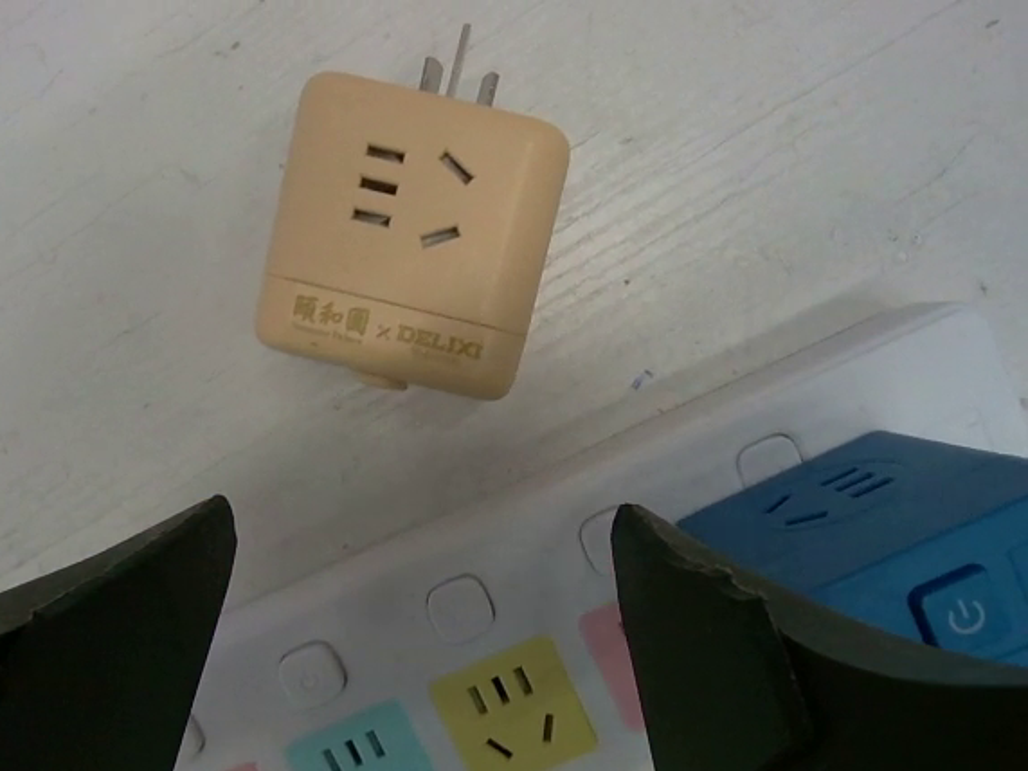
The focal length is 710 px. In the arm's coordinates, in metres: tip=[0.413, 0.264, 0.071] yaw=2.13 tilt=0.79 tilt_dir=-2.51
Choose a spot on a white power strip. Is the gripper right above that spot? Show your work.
White power strip: pixel (913, 370)
Spot straight below the gripper: (445, 482)
Gap right in the image ≈ 0.114 m
Gap up in the image ≈ 0.033 m
Image right, in the arm's axes = (cos(yaw), sin(yaw)) = (cos(2.13), sin(2.13)) = (-0.531, 0.848)
Image up, in the arm's axes = (-sin(yaw), cos(yaw)) = (-0.848, -0.531)
Move = gap right × image right + gap up × image up = 0.114 × (-0.531, 0.848) + 0.033 × (-0.848, -0.531) = (-0.089, 0.079) m
Target = tip + move = (0.413, 0.264) + (-0.089, 0.079) = (0.324, 0.343) m
Distance to move = √((-0.089)² + 0.079²) = 0.119 m
Lined up (within 0.02 m)? 0.119 ≥ 0.02, so no
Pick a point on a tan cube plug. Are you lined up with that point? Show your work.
Tan cube plug: pixel (418, 193)
Spot straight below the gripper: (445, 482)
Gap right in the image ≈ -0.001 m
Gap up in the image ≈ 0.067 m
Image right, in the arm's axes = (cos(yaw), sin(yaw)) = (cos(2.13), sin(2.13)) = (-0.531, 0.848)
Image up, in the arm's axes = (-sin(yaw), cos(yaw)) = (-0.848, -0.531)
Move = gap right × image right + gap up × image up = -0.001 × (-0.531, 0.848) + 0.067 × (-0.848, -0.531) = (-0.056, -0.036) m
Target = tip + move = (0.413, 0.264) + (-0.056, -0.036) = (0.357, 0.228) m
Distance to move = √((-0.056)² + (-0.036)²) = 0.067 m
Lined up (within 0.02 m)? 0.067 ≥ 0.02, so no
